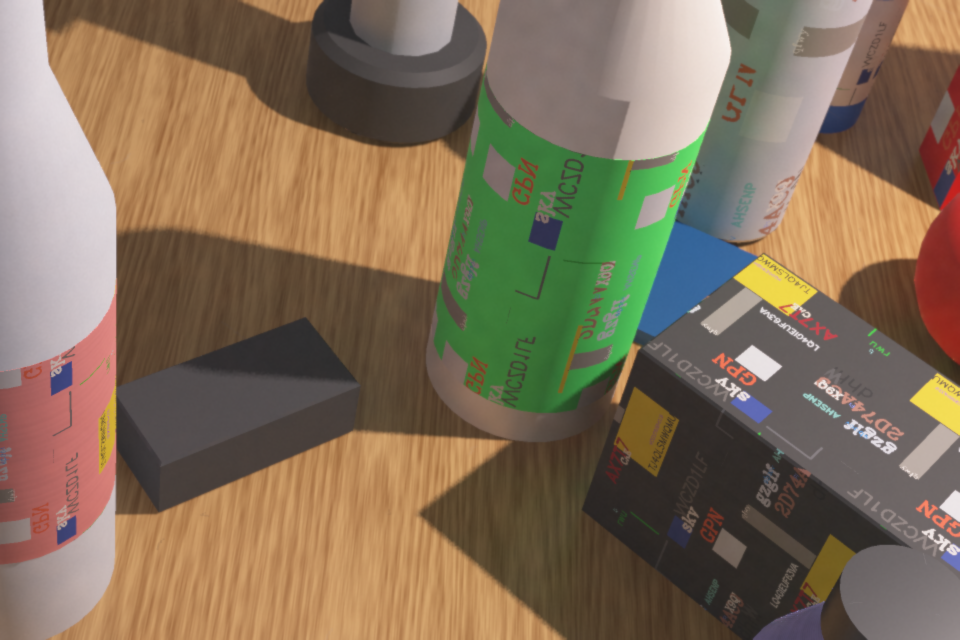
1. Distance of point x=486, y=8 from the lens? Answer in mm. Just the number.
690
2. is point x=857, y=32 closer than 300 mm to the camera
nope
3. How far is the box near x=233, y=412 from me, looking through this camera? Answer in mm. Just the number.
474
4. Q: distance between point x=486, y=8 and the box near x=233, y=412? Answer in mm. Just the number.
284
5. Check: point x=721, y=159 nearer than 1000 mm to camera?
yep
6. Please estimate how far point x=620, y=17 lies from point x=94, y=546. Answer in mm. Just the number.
202
